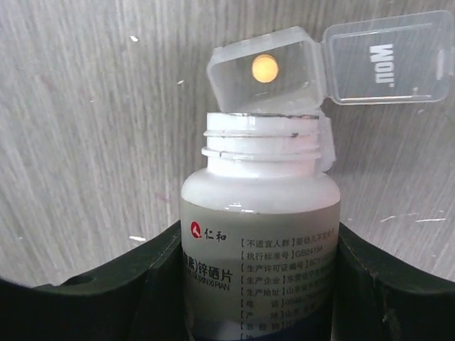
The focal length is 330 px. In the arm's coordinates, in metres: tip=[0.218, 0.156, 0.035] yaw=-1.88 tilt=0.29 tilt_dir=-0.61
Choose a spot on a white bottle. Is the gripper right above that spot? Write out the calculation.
White bottle: pixel (261, 210)
Spot straight below the gripper: (259, 218)
Offset right in the picture ~ -0.003 m
Offset up in the picture ~ 0.044 m
Picture right, in the arm's axes = (cos(yaw), sin(yaw)) = (cos(-1.88), sin(-1.88)) = (-0.304, -0.953)
Picture up, in the arm's axes = (-sin(yaw), cos(yaw)) = (0.953, -0.304)
Move = offset right * picture right + offset up * picture up = -0.003 * (-0.304, -0.953) + 0.044 * (0.953, -0.304) = (0.043, -0.011) m
New position = tip + move = (0.218, 0.156) + (0.043, -0.011) = (0.261, 0.145) m
Length of the move = sqrt(0.043**2 + (-0.011)**2) = 0.044 m
Lined up (within 0.02 m)? 0.044 >= 0.02, so no
